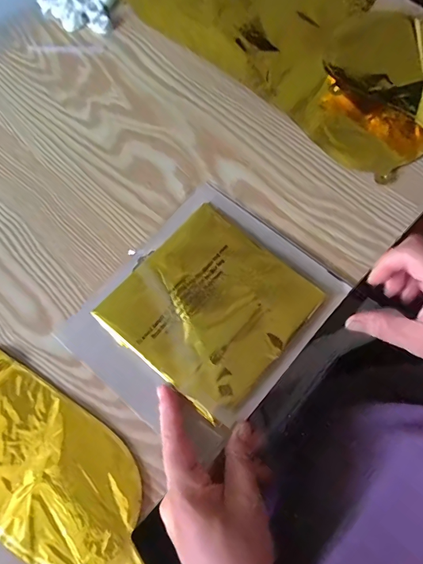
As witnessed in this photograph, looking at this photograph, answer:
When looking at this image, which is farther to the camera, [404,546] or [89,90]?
[89,90]

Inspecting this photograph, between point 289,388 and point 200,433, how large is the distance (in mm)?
103

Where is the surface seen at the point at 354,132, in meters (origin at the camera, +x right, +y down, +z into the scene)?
(0.144, -0.151, 0.414)

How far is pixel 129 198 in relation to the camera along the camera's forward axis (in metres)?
0.372

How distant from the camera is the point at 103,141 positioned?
1.284 ft

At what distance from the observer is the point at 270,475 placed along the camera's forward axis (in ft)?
0.950

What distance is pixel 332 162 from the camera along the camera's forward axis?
37.7 cm

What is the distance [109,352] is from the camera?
0.317 m

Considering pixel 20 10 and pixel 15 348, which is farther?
pixel 20 10

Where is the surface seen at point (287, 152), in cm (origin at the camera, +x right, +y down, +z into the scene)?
(7.2, -12.2, 38.4)

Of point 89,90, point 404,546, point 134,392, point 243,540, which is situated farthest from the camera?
point 89,90

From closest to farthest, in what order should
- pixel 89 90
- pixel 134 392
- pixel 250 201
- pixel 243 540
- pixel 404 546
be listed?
pixel 404 546 → pixel 243 540 → pixel 134 392 → pixel 250 201 → pixel 89 90

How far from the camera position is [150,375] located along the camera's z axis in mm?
307

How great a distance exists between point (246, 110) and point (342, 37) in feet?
0.404

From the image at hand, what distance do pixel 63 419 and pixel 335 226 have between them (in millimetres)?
285

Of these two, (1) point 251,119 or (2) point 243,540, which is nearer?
(2) point 243,540

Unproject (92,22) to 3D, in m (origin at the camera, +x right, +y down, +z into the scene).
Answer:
(-0.128, -0.277, 0.432)

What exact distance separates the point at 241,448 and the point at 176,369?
7.5 cm

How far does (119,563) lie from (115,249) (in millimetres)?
245

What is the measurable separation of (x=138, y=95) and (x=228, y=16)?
0.134 meters

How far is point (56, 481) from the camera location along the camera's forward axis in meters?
0.294

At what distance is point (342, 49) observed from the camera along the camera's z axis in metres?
0.413

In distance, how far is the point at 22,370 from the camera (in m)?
0.320
